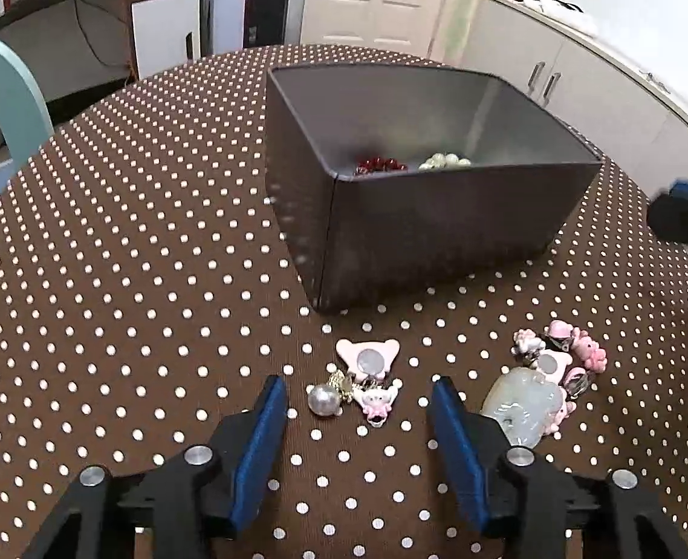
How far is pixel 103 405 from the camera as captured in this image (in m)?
0.113

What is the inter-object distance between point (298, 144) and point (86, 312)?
0.117 m

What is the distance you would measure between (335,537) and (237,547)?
0.106ft

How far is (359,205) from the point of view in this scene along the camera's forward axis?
108mm

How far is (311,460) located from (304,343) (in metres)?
0.046

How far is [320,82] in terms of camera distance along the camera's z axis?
0.162 meters

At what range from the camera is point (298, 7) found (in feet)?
5.344

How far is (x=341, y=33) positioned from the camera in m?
1.765

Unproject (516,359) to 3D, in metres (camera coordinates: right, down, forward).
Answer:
(0.076, 0.035, 0.149)

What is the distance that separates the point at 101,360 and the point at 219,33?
1629mm

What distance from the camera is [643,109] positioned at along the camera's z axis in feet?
1.969

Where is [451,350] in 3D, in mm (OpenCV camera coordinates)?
(45, 29, 148)

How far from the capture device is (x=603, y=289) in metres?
0.184

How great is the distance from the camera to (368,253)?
12.9 cm

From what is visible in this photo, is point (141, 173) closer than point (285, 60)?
Yes

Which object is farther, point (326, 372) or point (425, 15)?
point (425, 15)

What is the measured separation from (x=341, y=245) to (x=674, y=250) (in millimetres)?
313

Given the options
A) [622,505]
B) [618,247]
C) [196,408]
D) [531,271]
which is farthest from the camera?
[618,247]

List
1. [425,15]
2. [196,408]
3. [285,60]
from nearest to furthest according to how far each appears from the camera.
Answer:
[196,408] → [285,60] → [425,15]

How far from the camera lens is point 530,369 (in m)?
0.134

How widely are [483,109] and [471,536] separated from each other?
22.8cm

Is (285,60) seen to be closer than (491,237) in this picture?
No

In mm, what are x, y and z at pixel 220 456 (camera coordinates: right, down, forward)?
(-29, 40, 75)
